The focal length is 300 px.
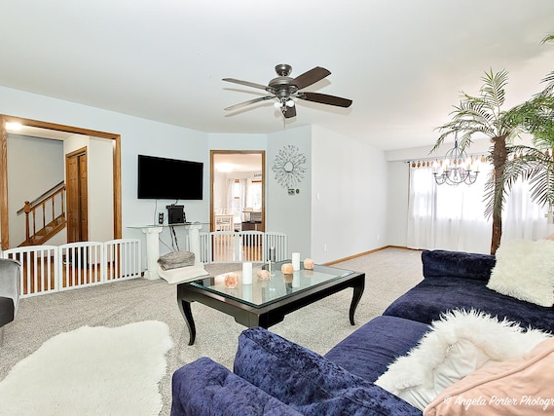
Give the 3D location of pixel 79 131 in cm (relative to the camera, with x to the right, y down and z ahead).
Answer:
(-263, -102, 398)

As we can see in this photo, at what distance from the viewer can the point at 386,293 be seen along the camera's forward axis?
3761 millimetres

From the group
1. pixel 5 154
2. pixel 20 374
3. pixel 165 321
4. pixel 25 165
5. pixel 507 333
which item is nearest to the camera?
pixel 507 333

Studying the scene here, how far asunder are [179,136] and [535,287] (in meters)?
4.81

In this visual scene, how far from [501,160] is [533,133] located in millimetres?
356

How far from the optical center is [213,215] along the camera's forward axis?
217 inches

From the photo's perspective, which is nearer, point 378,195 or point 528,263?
point 528,263

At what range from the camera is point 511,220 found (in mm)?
5670

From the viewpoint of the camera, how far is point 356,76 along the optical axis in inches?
119

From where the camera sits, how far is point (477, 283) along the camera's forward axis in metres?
2.42

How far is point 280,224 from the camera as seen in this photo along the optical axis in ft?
17.6

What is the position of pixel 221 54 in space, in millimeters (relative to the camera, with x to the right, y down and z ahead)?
(-477, -1321, 2576)

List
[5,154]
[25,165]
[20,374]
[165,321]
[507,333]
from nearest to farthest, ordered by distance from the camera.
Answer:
[507,333], [20,374], [165,321], [5,154], [25,165]

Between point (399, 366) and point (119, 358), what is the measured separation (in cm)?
204

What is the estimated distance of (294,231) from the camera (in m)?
5.19

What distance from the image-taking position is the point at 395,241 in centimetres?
735

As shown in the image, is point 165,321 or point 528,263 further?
point 165,321

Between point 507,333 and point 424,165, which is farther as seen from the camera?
point 424,165

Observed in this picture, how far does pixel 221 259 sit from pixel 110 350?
3.18 meters

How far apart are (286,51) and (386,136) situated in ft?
12.4

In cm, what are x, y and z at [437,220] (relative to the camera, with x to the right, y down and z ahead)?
(350, 28, 658)

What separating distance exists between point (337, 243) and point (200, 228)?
2499mm

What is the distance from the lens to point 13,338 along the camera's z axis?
2415 millimetres
